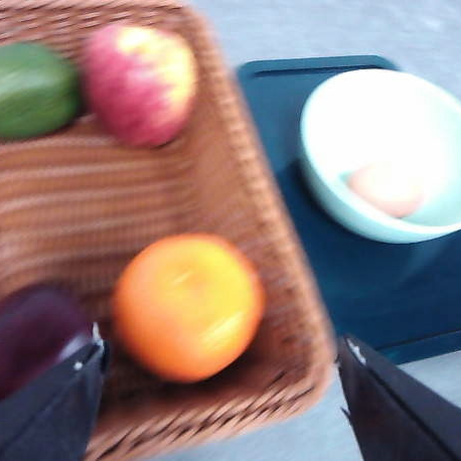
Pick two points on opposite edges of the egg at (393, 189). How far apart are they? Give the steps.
Physical size ≈ 5.9 cm
Edge pixels: (351, 189), (424, 189)
Apparent size = 424 - 351 = 73 px
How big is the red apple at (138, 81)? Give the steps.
Physical size ≈ 7.5 cm
Edge pixels: (131, 144), (145, 27)
Apparent size = √((145 - 131)² + (144 - 27)²) = 118 px
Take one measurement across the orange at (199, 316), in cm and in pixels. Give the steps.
Physical size ≈ 7.4 cm
Edge pixels: (138, 255), (238, 355)
Apparent size = √((238 - 138)² + (355 - 255)²) = 141 px
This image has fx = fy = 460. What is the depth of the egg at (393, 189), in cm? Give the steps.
Distance = focal length · physical size / apparent size = 460 · 5.9 / 73 = 37.2 cm
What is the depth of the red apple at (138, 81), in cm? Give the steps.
Distance = focal length · physical size / apparent size = 460 · 7.5 / 118 = 29.2 cm
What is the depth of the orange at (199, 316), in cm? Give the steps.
Distance = focal length · physical size / apparent size = 460 · 7.4 / 141 = 24.1 cm
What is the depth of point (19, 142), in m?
0.31
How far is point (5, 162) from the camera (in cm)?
30.5
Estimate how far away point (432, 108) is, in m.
0.35
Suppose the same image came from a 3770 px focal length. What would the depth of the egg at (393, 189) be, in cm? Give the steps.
Distance = focal length · physical size / apparent size = 3770 · 5.9 / 73 = 304.7 cm
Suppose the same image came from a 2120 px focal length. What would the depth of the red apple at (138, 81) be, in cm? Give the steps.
Distance = focal length · physical size / apparent size = 2120 · 7.5 / 118 = 134.7 cm
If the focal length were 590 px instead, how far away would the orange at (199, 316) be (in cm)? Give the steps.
Distance = focal length · physical size / apparent size = 590 · 7.4 / 141 = 31.0 cm
